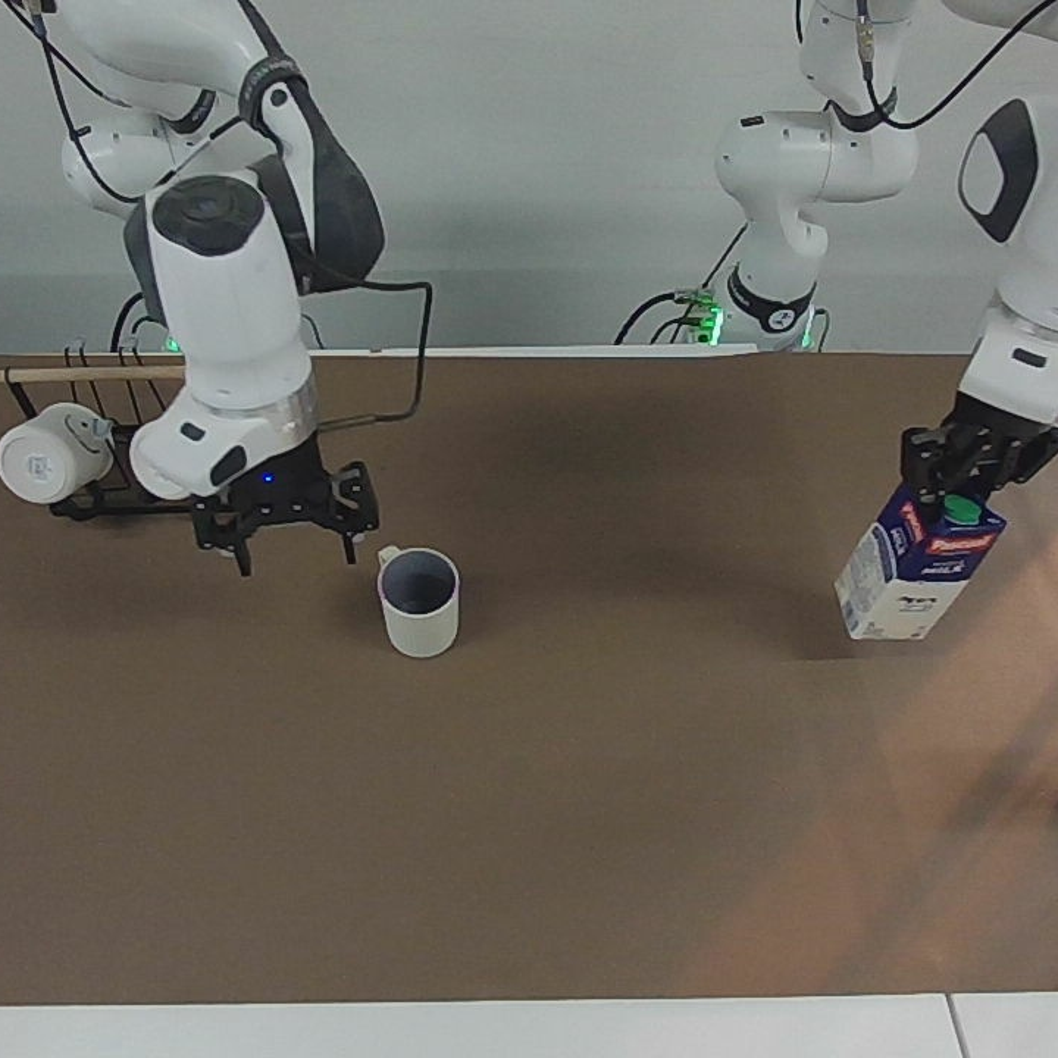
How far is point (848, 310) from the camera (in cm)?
203.3
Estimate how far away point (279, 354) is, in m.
0.608
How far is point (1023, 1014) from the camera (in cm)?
78.4
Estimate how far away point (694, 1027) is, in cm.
77.4
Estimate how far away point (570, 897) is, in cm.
83.5
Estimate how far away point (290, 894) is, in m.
0.831
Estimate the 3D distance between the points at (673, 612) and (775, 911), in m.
0.323
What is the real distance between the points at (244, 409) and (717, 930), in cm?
61.7
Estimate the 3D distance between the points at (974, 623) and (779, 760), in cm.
29.5
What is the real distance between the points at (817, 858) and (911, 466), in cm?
38.5
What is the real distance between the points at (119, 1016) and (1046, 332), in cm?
90.1
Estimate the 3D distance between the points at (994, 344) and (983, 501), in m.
0.196
